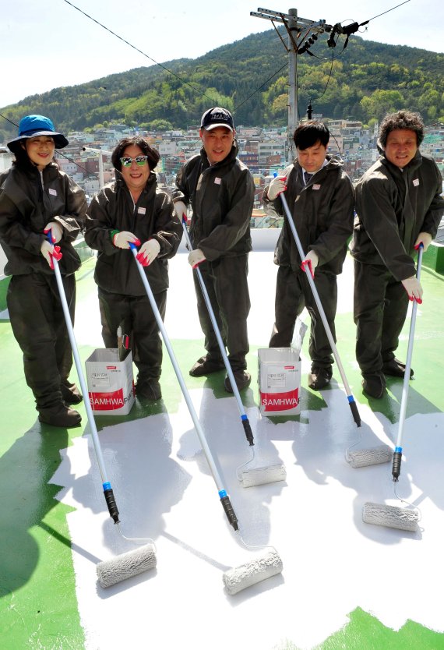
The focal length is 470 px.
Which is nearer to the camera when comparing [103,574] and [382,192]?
[103,574]

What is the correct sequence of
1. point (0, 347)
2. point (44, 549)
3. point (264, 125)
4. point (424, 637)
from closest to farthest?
point (424, 637)
point (44, 549)
point (0, 347)
point (264, 125)

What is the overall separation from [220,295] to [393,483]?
4.98 ft

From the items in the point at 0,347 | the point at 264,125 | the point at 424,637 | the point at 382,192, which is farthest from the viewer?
the point at 264,125

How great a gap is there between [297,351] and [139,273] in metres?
1.07

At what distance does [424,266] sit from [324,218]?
3387mm

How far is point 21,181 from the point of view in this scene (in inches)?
101

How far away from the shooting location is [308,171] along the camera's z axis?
9.38 feet

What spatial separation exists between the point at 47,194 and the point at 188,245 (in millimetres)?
920

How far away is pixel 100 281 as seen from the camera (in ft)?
9.46

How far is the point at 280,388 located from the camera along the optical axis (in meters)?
2.79

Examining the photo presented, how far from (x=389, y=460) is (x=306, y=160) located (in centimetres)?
174

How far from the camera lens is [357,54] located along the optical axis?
19.5 meters

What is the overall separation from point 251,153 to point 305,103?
1048cm

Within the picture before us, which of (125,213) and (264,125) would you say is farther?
(264,125)

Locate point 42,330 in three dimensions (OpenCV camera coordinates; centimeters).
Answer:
(-104, 3, 270)

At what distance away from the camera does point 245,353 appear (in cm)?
322

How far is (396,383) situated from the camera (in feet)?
10.6

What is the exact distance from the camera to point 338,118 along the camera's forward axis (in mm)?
16094

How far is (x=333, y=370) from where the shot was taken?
3.46m

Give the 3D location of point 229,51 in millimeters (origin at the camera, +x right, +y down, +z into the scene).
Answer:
(345, -12769, 21859)

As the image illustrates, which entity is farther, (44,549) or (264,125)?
(264,125)

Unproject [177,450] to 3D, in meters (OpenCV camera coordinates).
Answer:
(-0.24, 0.69, 2.58)
